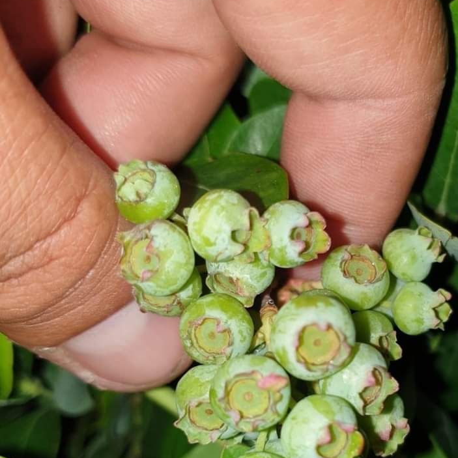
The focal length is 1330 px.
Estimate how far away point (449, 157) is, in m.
0.21
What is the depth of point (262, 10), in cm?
18.3
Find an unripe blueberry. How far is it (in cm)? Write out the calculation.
Pixel: (313, 335)
Edge pixels: (292, 375), (333, 297)
Apparent span = √((333 − 292)² + (375 − 297)²) = 88 px
Actual span ≈ 1.1 cm
Distance from the camera = focal length × actual span ÷ apparent span = 1330 × 1.1 ÷ 88 = 16.6 cm
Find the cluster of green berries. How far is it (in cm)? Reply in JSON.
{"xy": [286, 347], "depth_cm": 16.4}
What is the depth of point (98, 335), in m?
0.22
